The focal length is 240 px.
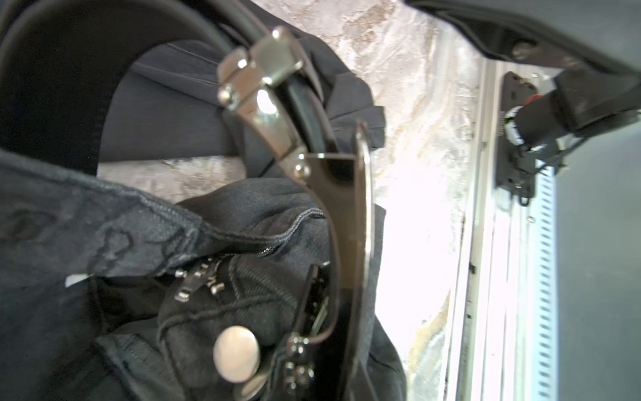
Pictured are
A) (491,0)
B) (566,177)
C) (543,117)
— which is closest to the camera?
(491,0)

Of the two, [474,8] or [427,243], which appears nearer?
[474,8]

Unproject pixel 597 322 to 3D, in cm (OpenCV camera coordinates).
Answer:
(41.4, 17.0, 36.4)

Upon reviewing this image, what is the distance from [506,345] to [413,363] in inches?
5.46

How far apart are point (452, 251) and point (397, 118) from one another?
7.10 inches

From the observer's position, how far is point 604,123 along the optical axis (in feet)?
0.928

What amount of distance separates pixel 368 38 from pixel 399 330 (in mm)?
359

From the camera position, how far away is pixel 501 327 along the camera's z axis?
12.41 inches

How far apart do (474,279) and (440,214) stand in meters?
0.089

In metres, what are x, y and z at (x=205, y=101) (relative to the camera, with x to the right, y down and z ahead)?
(-0.116, -0.093, 0.247)

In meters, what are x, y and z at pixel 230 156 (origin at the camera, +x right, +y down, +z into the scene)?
(-0.096, -0.044, 0.259)

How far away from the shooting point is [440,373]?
0.282 meters

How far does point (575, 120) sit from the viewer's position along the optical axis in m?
0.295

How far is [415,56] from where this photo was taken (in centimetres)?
36.4

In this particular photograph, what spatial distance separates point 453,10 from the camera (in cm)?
8.6

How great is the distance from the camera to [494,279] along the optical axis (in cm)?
32.6

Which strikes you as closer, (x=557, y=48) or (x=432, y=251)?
(x=557, y=48)

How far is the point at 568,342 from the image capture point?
341 mm

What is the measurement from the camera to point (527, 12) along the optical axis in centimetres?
7.8

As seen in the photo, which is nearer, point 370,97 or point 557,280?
point 370,97

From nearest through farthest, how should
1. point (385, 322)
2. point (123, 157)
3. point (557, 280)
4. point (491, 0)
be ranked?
point (491, 0), point (123, 157), point (385, 322), point (557, 280)

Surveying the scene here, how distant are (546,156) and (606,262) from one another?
195mm

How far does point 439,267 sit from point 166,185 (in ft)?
1.050
